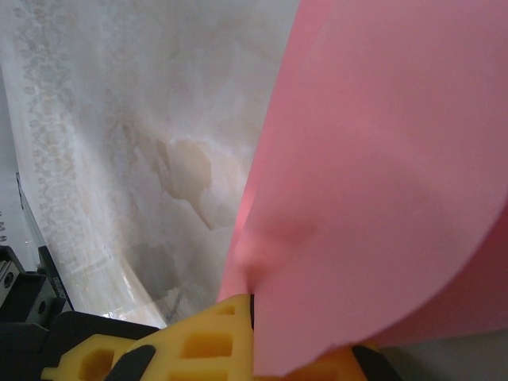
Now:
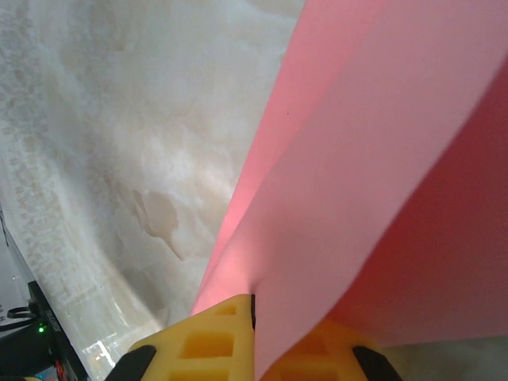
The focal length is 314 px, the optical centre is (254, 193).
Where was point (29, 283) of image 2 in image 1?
[40, 248]
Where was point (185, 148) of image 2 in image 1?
[233, 75]
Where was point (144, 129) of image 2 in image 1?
[178, 58]
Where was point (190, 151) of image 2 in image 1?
[239, 78]
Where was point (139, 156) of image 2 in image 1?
[167, 96]
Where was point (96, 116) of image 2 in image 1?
[119, 50]
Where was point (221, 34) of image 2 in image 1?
out of view
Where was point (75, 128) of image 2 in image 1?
[94, 71]
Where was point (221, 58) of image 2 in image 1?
out of view
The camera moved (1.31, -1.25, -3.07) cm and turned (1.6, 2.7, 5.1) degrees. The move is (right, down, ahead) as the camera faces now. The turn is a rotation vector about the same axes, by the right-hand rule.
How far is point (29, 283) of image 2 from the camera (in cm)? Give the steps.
In image 1: (40, 248)
Lens distortion: small
Corrected for the turn = (40, 248) rotated by (-1.6, -2.7, -5.1) degrees = (23, 279)
Shift in x = 23 − 29 = -6 px, too small to triangulate
Estimated depth ≈ 46.9 cm
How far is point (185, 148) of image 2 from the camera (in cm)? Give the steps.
In image 1: (233, 75)
Lens distortion: small
Corrected for the turn = (233, 75) rotated by (-1.6, -2.7, -5.1) degrees = (208, 87)
Shift in y = 87 − 148 = -61 px
Pixels from centre = 87 − 193 = -106 px
Depth = (focal length × move down − pixels from centre × move ahead) / shift = (314 × (-1.25) − (-106) × (-3.07)) / (-61) = (-392.5 − 325.42) / (-61) = -717.92 / (-61) = 11.8 cm
